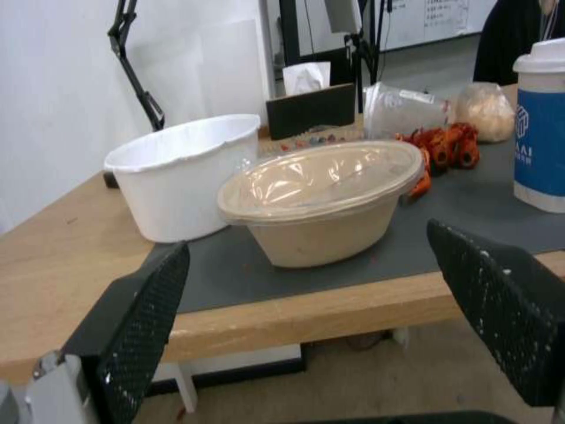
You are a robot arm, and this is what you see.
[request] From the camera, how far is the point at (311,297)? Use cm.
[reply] Depth: 25.7 cm.
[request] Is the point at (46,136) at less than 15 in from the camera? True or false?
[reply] false
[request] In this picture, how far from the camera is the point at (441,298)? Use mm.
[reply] That's 233 mm.
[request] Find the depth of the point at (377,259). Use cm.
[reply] About 28.2 cm from the camera.
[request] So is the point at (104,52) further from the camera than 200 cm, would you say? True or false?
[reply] false
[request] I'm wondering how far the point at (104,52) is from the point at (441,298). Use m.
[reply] Straight line: 0.903 m.
